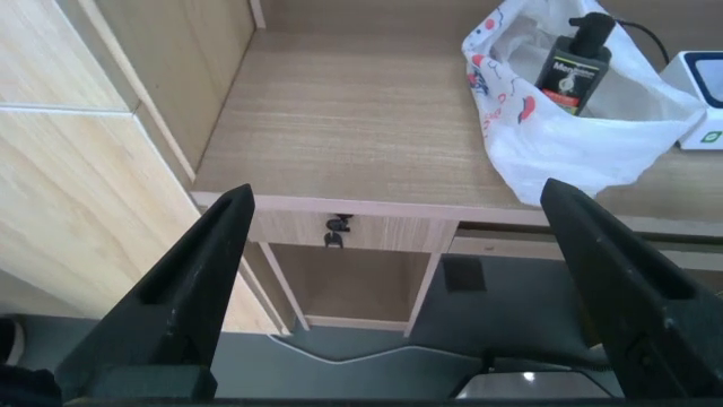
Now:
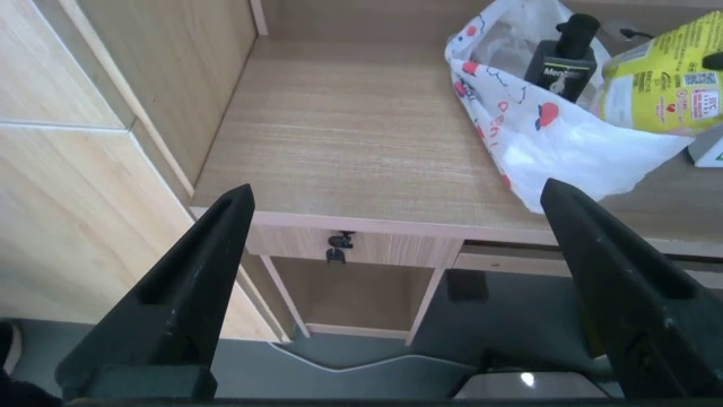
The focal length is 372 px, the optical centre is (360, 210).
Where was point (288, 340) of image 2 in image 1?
[288, 333]
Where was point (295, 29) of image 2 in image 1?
[292, 22]
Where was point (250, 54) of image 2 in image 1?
[248, 47]
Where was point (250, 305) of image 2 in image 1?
[250, 296]
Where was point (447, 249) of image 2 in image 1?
[443, 232]
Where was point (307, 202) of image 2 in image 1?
[306, 186]
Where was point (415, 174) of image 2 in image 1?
[410, 159]
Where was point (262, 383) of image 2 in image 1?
[263, 376]
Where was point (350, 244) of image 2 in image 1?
[347, 228]
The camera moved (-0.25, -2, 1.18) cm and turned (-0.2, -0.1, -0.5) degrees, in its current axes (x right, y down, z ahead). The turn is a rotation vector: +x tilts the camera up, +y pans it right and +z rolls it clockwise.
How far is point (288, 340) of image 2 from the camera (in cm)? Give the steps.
Same point in image 1: (288, 333)
Lens distortion: small
Without the rotation = (288, 333) rotated by (0.2, 0.1, 0.5) degrees = (288, 331)
Shift in y = 331 - 340 = -9 px, too small to triangulate
Estimated depth ~ 96.0 cm
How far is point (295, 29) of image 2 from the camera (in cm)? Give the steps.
Same point in image 1: (292, 22)
Lens distortion: small
Without the rotation = (292, 22) rotated by (0.2, 0.1, 0.5) degrees = (294, 20)
Shift in y = 20 - 29 = -9 px, too small to triangulate
Estimated depth ~ 57.3 cm
